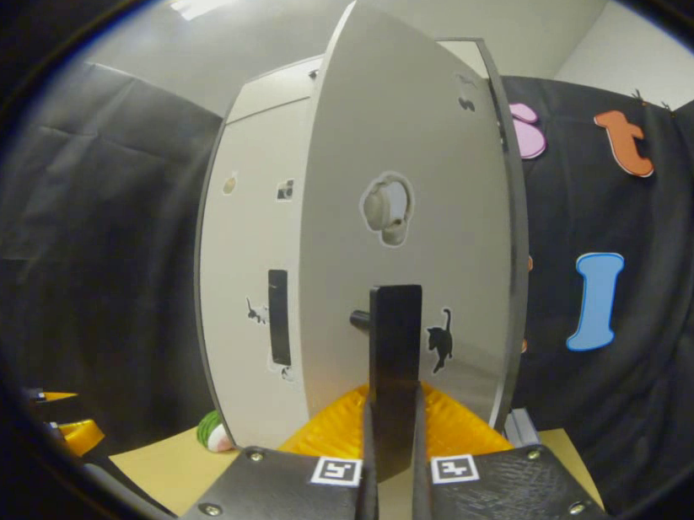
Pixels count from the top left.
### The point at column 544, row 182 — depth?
Approximately 53.7 cm

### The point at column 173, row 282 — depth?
Approximately 93.0 cm

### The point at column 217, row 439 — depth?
Approximately 52.2 cm

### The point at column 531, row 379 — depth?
Approximately 55.1 cm

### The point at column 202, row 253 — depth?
Approximately 46.0 cm

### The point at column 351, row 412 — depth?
Approximately 10.2 cm

